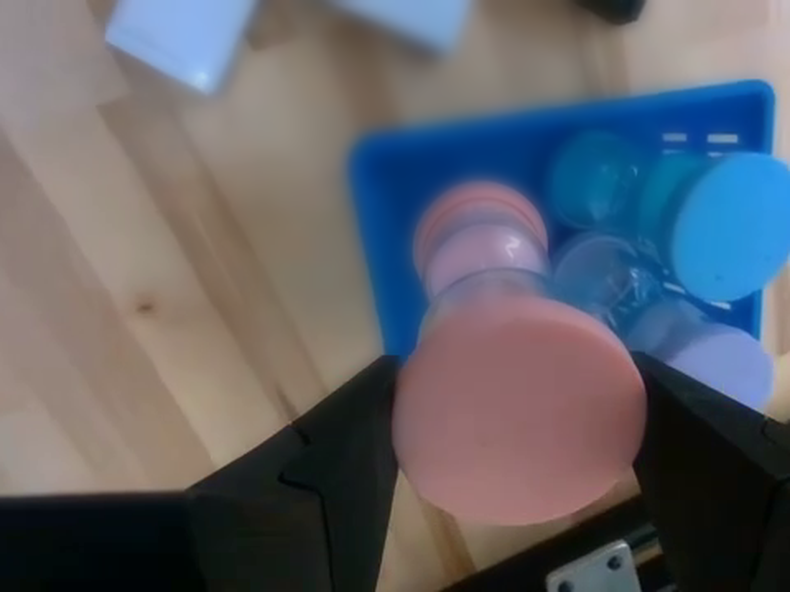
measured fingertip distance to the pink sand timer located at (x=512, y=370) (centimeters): 2.3
